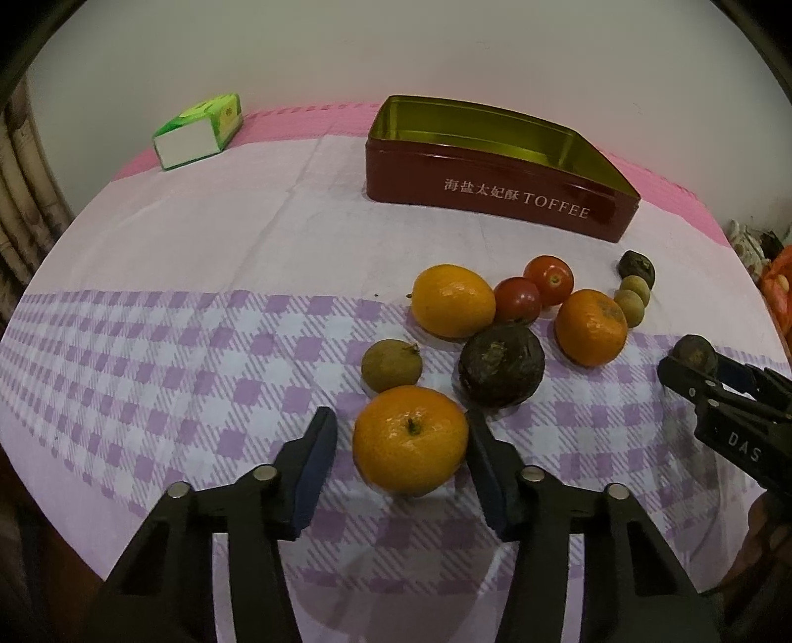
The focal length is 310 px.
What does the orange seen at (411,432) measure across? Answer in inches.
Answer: 1.5
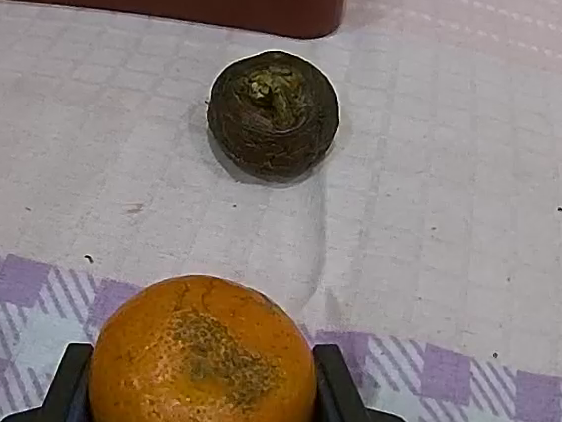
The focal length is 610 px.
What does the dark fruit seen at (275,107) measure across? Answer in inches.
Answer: 1.3
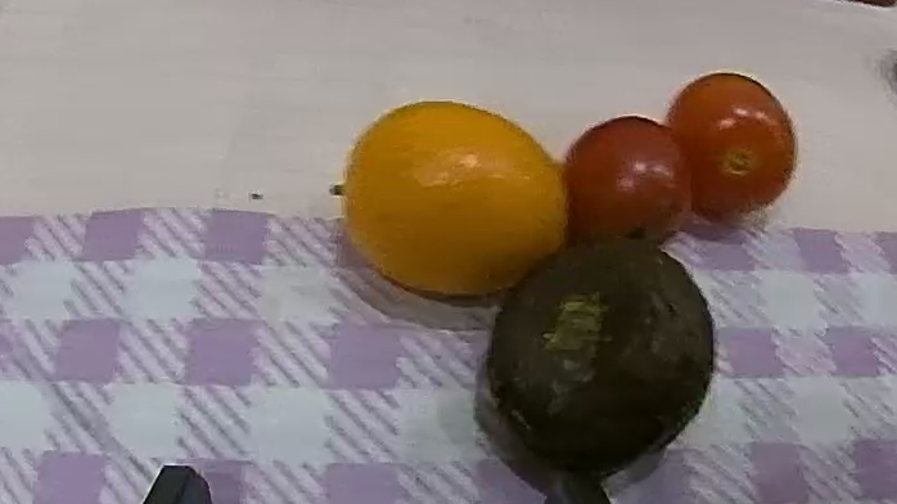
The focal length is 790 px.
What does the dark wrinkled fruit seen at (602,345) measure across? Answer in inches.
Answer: 1.5
